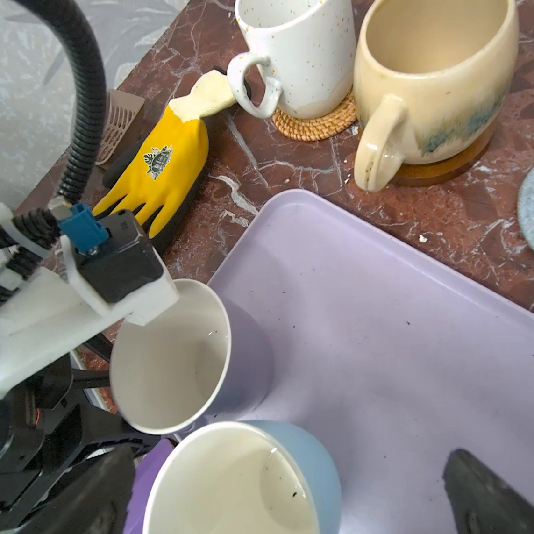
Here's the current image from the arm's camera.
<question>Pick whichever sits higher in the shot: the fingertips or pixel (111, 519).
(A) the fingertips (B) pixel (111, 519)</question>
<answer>A</answer>
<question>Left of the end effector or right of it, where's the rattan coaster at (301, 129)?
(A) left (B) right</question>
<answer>B</answer>
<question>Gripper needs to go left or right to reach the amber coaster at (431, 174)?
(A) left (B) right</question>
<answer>B</answer>
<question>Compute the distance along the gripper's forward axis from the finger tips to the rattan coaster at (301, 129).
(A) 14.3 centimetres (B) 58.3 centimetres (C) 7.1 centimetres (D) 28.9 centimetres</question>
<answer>D</answer>
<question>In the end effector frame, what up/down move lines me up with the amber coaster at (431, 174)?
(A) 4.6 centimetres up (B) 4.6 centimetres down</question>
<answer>A</answer>
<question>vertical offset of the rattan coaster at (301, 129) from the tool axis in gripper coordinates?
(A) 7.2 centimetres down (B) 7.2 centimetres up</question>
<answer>B</answer>
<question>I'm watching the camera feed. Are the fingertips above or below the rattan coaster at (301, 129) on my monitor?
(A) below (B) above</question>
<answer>A</answer>
